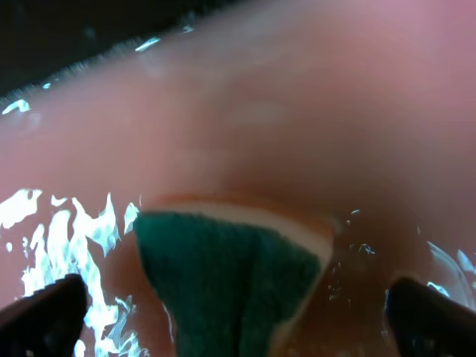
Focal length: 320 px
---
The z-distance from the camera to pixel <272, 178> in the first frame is 99 mm.
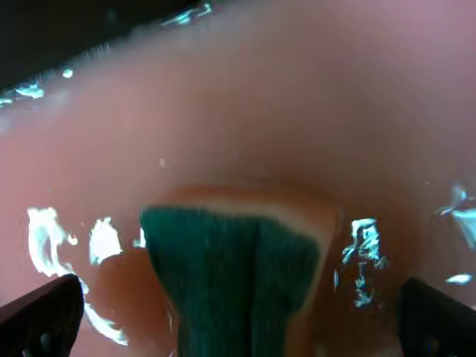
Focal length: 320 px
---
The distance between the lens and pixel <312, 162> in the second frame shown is 96 mm.
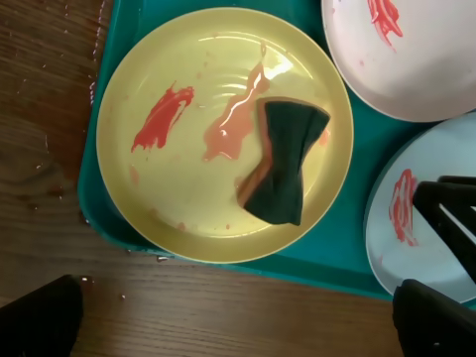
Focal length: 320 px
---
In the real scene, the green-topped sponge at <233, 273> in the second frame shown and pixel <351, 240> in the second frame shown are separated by 37 mm, point to point.
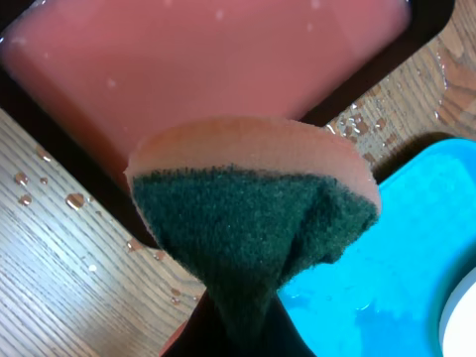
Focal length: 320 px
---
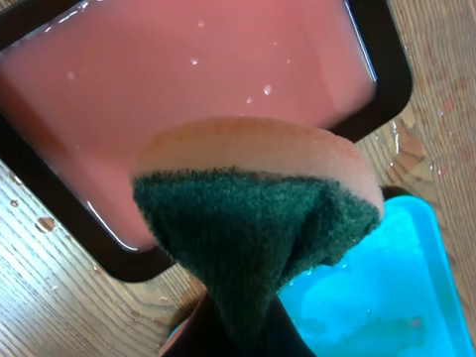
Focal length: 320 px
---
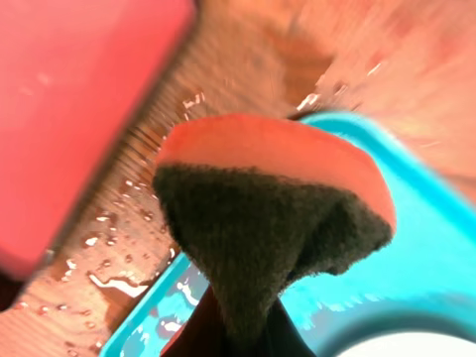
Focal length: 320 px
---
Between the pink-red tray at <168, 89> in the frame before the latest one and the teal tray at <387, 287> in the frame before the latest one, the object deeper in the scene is the teal tray.
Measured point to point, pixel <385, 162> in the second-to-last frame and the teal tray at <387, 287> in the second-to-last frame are 143 mm apart.
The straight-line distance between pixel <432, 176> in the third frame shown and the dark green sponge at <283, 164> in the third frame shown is 151 mm.
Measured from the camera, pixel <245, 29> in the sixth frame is 222 mm away.
